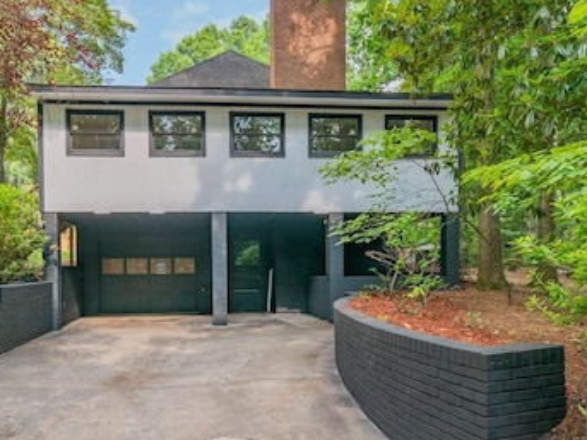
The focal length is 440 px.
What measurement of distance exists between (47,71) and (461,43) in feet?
15.6

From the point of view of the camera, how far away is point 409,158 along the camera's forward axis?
10754 millimetres

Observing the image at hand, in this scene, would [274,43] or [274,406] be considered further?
[274,43]

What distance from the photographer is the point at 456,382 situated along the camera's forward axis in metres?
3.20

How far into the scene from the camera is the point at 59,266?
9212mm

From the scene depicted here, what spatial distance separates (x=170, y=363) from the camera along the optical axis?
6.42m

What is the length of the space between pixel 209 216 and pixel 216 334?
314 cm

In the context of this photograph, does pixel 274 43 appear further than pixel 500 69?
Yes

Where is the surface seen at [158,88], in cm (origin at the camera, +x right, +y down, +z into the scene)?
(-293, -277, 953)

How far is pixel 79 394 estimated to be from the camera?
16.0ft

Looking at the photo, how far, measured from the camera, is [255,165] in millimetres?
10185

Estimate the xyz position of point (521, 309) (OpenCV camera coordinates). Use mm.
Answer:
(3273, 1329, 6658)

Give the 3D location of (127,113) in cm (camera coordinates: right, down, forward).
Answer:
(-364, -226, 958)

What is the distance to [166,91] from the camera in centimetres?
927

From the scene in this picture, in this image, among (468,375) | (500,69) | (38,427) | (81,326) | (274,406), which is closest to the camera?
(468,375)

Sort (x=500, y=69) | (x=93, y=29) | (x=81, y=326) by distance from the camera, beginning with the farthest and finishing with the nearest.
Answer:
(x=93, y=29)
(x=81, y=326)
(x=500, y=69)

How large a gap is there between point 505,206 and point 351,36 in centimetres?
1593

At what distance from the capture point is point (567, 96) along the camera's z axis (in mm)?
4570

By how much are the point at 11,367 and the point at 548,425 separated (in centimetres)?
650

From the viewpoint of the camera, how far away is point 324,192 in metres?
10.5

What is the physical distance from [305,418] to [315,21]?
11.2 meters

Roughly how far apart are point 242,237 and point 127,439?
9.07m

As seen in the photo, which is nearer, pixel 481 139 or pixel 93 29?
pixel 481 139
